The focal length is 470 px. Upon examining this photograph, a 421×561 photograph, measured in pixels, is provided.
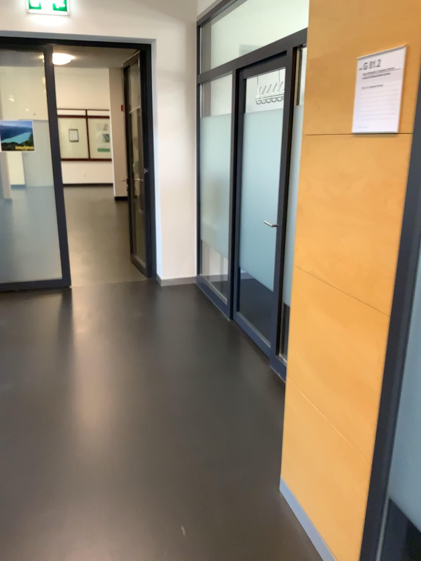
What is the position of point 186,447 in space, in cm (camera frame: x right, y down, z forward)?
(-12, 91, 247)

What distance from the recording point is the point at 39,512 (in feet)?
6.64

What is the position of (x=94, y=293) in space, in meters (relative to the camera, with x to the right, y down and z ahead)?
(-1.18, 0.20, 4.81)

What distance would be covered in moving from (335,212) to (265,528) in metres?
1.34

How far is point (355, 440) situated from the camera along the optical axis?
5.09 ft

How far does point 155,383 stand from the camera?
3109 millimetres

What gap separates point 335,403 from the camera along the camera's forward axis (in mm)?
1652

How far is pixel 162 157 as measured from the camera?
486 cm

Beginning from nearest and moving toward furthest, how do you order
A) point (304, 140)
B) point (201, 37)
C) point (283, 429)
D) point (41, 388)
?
1. point (304, 140)
2. point (283, 429)
3. point (41, 388)
4. point (201, 37)

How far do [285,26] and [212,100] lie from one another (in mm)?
2060

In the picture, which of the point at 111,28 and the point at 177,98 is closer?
the point at 111,28

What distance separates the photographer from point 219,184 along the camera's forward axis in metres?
4.94

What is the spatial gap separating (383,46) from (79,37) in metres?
3.77

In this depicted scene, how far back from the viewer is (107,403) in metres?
2.86

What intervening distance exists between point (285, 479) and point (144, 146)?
3714 millimetres

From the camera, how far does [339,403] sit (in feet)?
5.33

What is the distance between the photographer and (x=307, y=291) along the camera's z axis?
69.8 inches

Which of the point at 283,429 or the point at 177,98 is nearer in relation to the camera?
the point at 283,429

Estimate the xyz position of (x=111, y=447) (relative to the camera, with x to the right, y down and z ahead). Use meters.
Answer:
(-0.51, 0.90, 2.46)

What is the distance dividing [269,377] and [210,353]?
0.56 meters

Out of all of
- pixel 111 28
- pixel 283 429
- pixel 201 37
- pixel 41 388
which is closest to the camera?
pixel 283 429

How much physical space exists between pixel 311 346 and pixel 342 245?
1.47 ft

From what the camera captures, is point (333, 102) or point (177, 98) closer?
point (333, 102)
